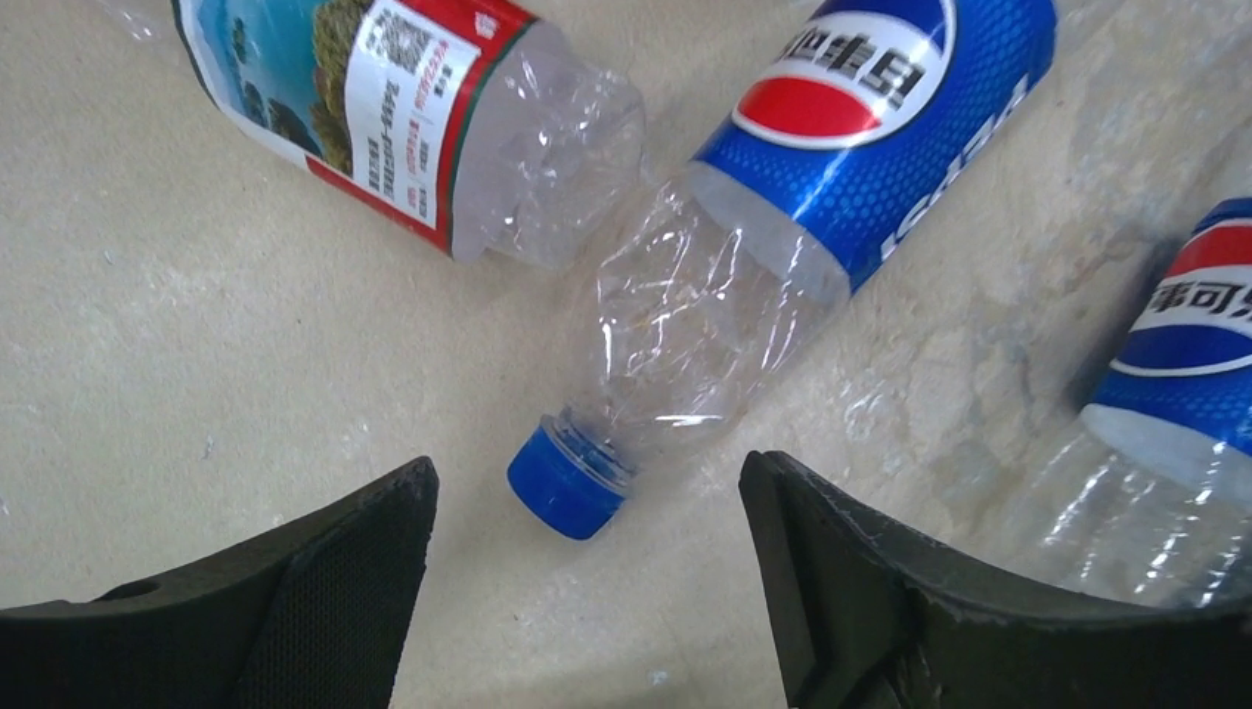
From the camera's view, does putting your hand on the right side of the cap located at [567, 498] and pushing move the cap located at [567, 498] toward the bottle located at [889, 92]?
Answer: no
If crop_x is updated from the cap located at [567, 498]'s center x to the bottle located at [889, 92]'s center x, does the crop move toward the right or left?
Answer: right
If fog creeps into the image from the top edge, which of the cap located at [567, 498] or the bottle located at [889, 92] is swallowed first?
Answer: the bottle
